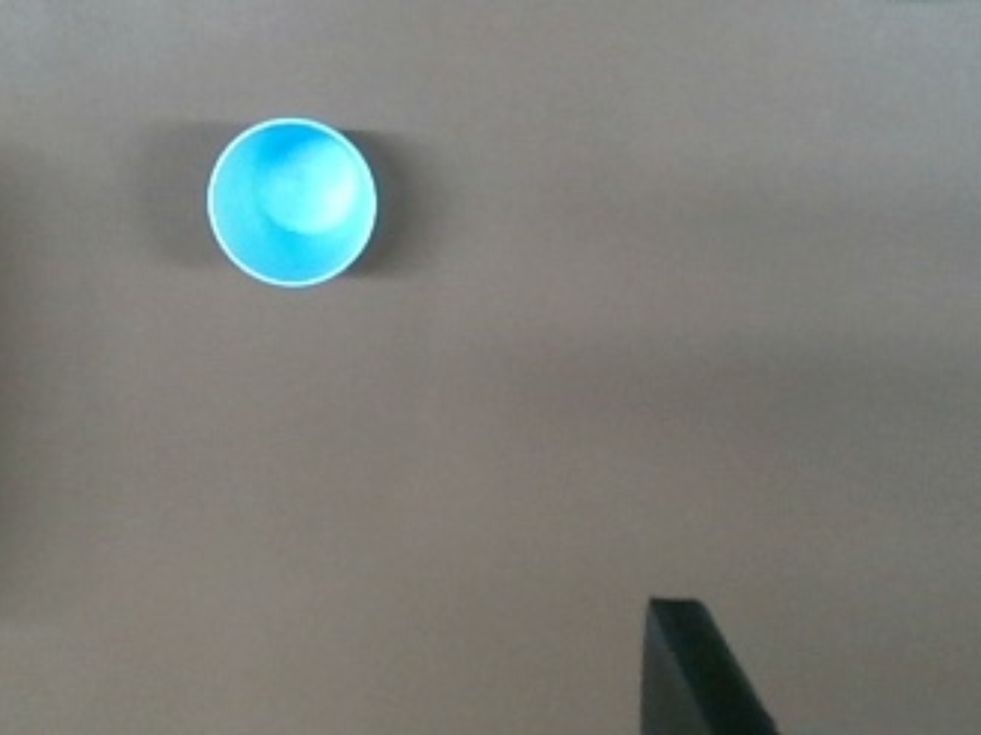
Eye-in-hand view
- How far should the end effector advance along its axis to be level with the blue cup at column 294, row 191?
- 437 millimeters
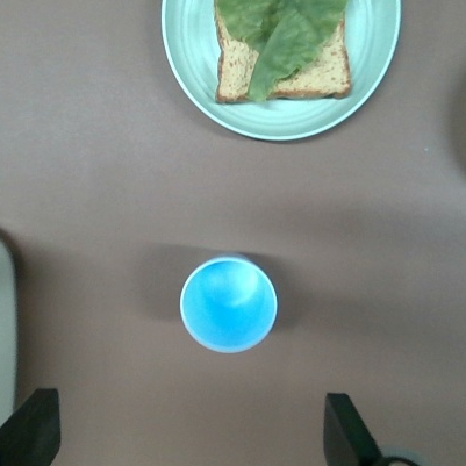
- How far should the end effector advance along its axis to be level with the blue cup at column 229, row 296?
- 272 millimeters
